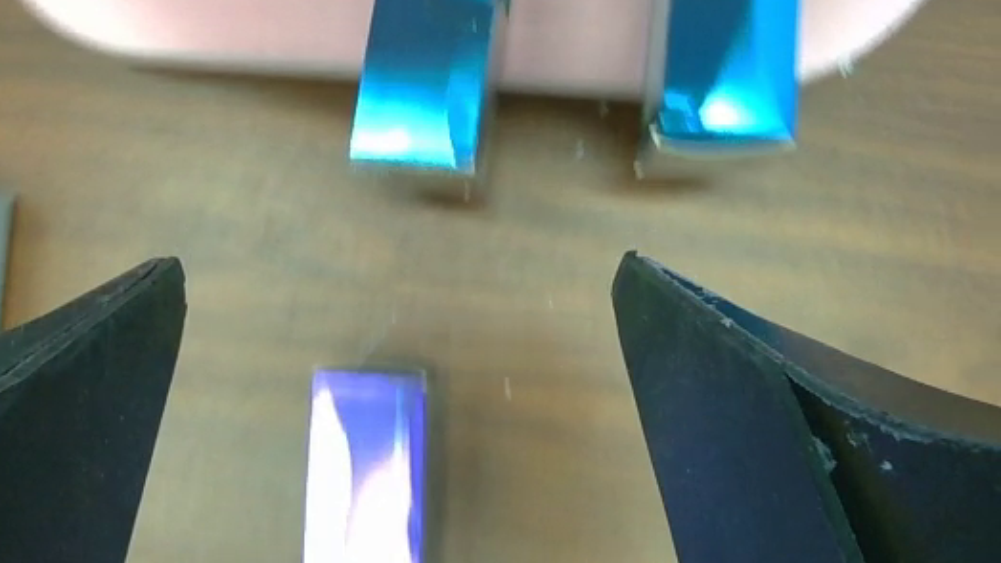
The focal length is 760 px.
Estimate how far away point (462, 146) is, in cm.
23.2
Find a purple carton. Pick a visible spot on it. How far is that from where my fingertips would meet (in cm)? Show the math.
Where the fingertips would meet: pixel (396, 273), depth ≈ 14.9 cm
Purple carton: pixel (364, 496), depth ≈ 24.6 cm
Forward = object depth − fingertip depth = 24.6 − 14.9 = 9.7 cm
Right of the fingertips ≈ -1.1 cm
Down from the fingertips ≈ 8.5 cm
Straight-line distance = √(forward² + right² + down²) = √(9.7² + (-1.1)² + 8.5²) = 12.9 cm
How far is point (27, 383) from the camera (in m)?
0.088
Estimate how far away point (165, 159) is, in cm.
33.1
